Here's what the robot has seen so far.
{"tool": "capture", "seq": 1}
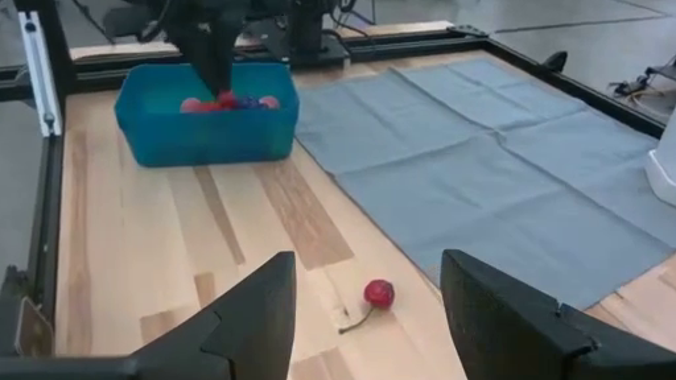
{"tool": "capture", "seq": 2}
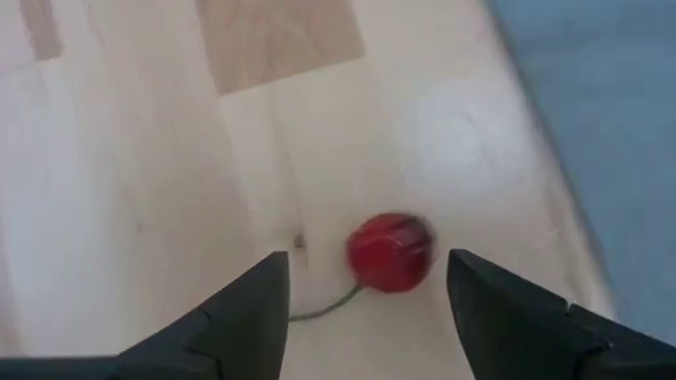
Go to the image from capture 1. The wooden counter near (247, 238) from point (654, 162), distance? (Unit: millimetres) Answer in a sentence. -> The straight-line distance between the wooden counter near (247, 238) and point (654, 162) is 472 mm.
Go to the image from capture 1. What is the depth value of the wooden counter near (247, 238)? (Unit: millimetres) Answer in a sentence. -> The wooden counter near (247, 238) lies at roughly 381 mm from the camera.
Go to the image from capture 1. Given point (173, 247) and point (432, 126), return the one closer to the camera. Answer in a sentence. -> Looking at point (173, 247) and point (432, 126), the camera sits closer to point (173, 247).
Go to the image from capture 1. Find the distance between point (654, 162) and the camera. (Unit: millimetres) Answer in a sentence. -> Point (654, 162) appears at a camera distance of 504 mm.
